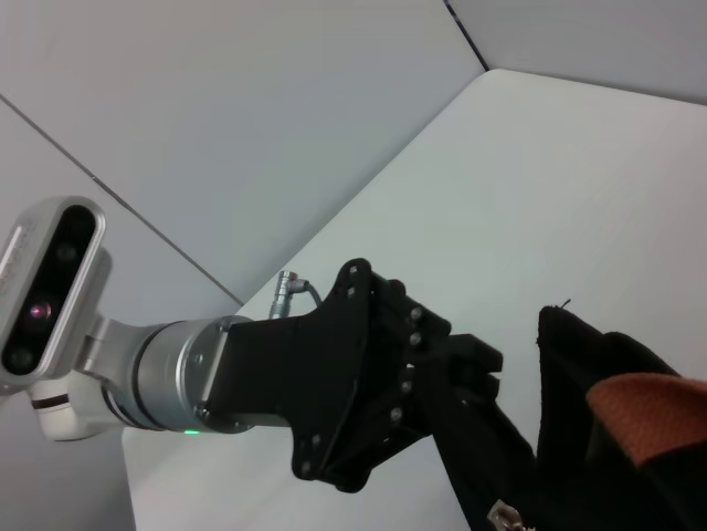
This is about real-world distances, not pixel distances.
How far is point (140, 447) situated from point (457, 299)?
0.38 meters

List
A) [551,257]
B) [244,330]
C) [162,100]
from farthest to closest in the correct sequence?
1. [162,100]
2. [551,257]
3. [244,330]

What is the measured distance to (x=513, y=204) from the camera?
23.47 inches

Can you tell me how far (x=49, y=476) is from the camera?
0.81 m

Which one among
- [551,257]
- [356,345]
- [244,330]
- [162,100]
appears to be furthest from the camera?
[162,100]

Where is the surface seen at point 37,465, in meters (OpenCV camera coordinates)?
(-0.383, 0.234, 0.798)

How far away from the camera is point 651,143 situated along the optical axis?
21.27 inches

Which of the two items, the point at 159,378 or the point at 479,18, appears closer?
the point at 159,378

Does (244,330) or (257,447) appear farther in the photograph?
(257,447)

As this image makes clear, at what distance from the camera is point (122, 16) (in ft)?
2.10

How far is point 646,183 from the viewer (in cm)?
51.5

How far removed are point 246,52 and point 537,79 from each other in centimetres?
30.5

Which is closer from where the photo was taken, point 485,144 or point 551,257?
point 551,257

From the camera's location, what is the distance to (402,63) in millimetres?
771

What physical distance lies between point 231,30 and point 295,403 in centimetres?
52.5

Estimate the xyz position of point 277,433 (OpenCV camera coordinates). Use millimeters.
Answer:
(-73, 146, 591)

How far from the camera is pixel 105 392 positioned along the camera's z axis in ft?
1.18

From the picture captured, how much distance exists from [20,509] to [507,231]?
2.195 ft

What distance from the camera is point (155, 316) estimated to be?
30.62 inches

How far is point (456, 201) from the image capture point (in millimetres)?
650

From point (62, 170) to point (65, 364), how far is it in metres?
0.41

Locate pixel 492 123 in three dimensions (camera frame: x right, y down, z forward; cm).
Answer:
(13.8, -15.1, 70.6)

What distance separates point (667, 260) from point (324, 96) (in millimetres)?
427
